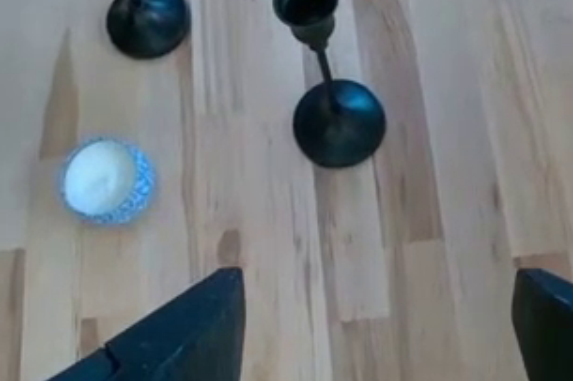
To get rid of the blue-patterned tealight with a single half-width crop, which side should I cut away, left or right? Left.
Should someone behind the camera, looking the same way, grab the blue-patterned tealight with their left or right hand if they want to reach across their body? Right.
